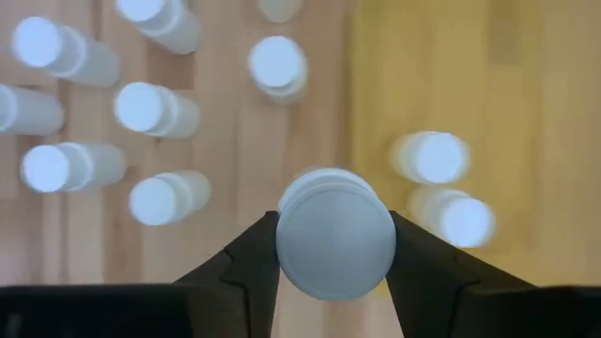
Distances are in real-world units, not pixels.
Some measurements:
The distance from the spot at pixel [328, 175] to the spot at pixel [200, 100] is 22.0 cm.
Measured point to point, the spot at pixel [467, 56] and the spot at pixel [47, 16] are 39.2 cm apart.
From the viewpoint of this photo, the spot at pixel [200, 100] is 28.5 cm away.
From where the picture was taken, the spot at pixel [208, 104] is about 28.5 cm away.
